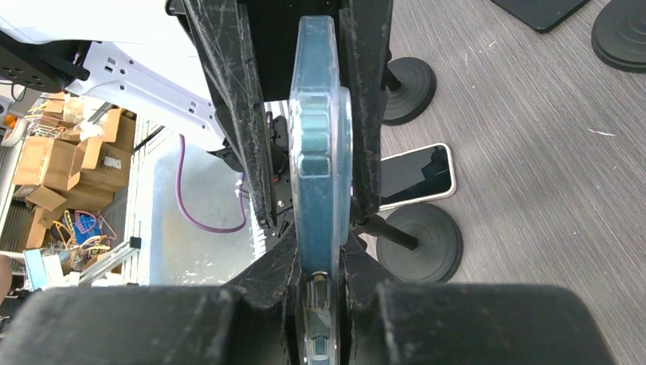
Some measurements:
Input: I want to know how far the spot at pixel x=43, y=169 is from the camera. Measure in mm. No need to be exact. Tell me briefly.
Output: It's roughly 2605 millimeters from the lens.
Input: Out of the spot at pixel x=229, y=161 and the spot at pixel x=383, y=258, which one is the farther away? Tell me briefly.
Output: The spot at pixel x=229, y=161, by depth.
Input: How far do you reckon the phone stand at x=420, y=245 is from the spot at pixel x=153, y=137, in mm? No need to be exact. Tell me briefly.
Output: Straight line: 874 millimeters.
